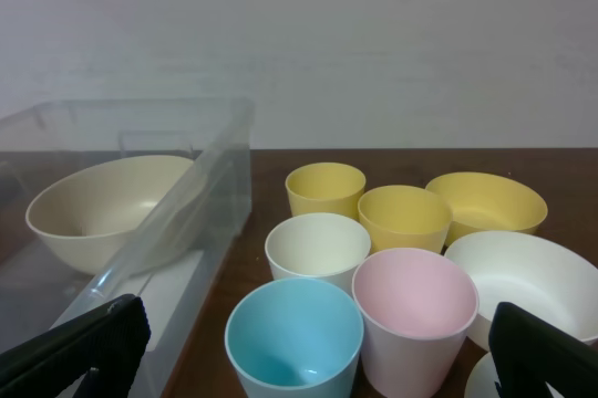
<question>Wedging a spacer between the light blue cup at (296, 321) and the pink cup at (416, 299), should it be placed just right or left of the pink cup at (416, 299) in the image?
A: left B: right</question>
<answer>A: left</answer>
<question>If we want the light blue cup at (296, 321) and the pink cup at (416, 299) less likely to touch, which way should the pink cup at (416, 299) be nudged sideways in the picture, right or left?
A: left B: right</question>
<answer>B: right</answer>
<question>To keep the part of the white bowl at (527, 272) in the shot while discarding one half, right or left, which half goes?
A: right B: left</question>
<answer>B: left</answer>
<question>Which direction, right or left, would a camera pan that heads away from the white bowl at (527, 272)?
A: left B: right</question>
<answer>A: left</answer>
